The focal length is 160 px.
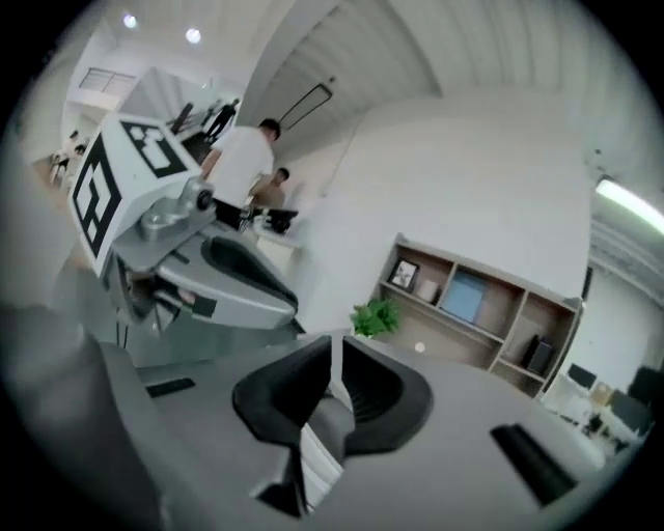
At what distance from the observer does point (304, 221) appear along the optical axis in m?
1.721

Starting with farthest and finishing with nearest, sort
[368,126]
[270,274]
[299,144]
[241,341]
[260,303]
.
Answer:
1. [299,144]
2. [368,126]
3. [241,341]
4. [270,274]
5. [260,303]

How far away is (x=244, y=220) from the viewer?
139.6cm

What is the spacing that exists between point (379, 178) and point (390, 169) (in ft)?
0.362

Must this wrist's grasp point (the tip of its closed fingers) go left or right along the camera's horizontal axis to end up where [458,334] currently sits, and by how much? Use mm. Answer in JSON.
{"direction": "right", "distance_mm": 553}

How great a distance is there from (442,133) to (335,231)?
111.0 cm

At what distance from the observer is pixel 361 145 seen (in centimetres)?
132.7

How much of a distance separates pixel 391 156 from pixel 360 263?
0.882 m

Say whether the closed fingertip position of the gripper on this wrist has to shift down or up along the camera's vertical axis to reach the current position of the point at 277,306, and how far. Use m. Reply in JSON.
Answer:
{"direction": "up", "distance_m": 0.020}

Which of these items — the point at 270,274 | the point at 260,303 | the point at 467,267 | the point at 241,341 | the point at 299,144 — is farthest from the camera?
the point at 299,144

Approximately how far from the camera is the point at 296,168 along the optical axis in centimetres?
241.4

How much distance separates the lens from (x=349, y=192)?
1.292 meters

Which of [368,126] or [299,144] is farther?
[299,144]

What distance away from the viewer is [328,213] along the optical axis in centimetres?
143.4

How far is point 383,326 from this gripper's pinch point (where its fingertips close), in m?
0.610

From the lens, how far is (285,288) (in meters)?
0.132

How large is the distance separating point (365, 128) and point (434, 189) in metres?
1.199

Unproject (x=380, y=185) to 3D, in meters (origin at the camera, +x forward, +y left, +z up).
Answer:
(1.068, -0.322, 0.577)

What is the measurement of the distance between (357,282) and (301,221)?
111.5 cm

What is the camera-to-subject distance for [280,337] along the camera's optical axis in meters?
1.191

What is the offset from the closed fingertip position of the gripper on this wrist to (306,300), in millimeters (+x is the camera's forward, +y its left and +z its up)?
(1255, 264, -284)

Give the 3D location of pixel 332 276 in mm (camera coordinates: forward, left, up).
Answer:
(1206, 34, -107)

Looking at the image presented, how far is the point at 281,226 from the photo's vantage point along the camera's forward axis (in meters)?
1.400

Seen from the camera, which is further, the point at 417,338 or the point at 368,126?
the point at 368,126

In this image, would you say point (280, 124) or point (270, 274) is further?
point (280, 124)

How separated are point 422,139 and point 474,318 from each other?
119.1cm

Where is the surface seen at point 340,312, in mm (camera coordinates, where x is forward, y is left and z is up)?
(1069, -28, -353)
